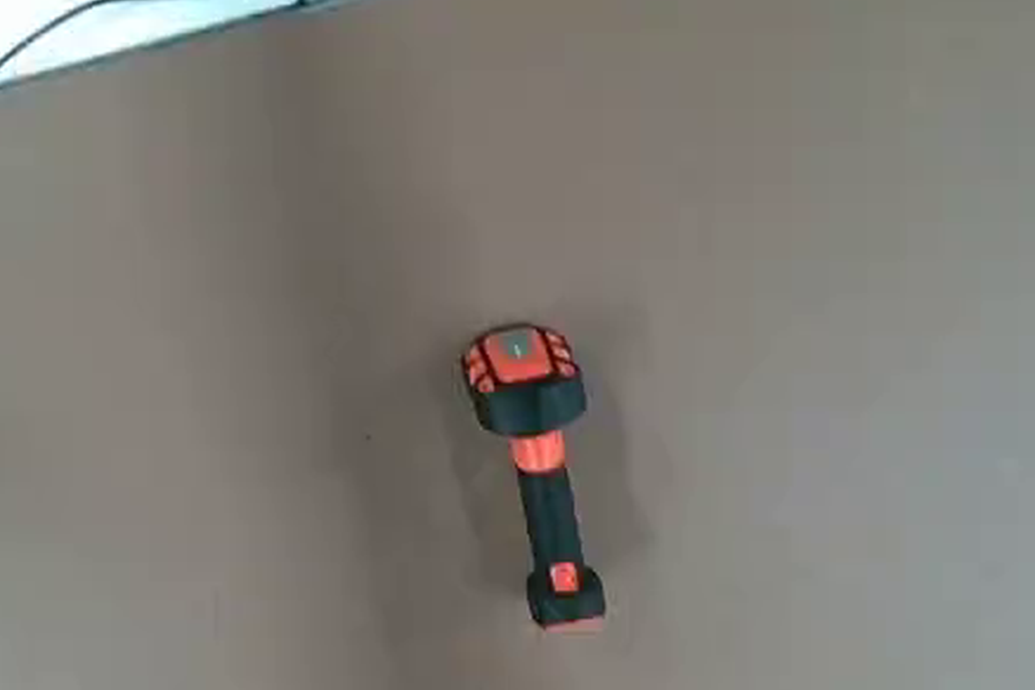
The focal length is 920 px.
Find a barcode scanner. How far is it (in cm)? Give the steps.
Pixel: (554, 509)
Endpoints: (508, 327), (592, 622)
Apparent size = sqrt((592 - 508)^2 + (622 - 327)^2) = 307 px
Real size ≈ 19.5 cm
Depth = focal length * real size / apparent size = 920 * 19.5 / 307 = 58.4 cm
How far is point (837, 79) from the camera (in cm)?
61.3
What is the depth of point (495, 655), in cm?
64.0
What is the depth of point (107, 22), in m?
0.64
